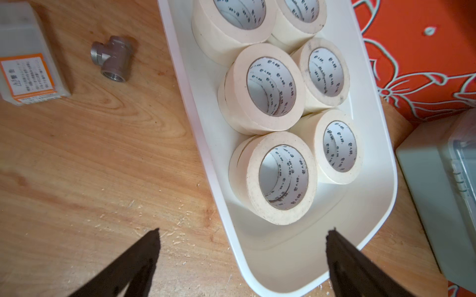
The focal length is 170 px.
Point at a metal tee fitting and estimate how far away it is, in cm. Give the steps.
Location: (113, 57)
Endpoints: (107, 77), (116, 36)
Apparent span = √((116 − 107)² + (77 − 36)²) = 42 px
True span ≈ 5.0 cm
Depth = focal length × true span / apparent span = 170 × 5.0 / 42 = 20.2 cm
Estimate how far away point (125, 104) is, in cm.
22.3
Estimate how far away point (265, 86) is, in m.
0.267
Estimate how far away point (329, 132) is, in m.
0.280
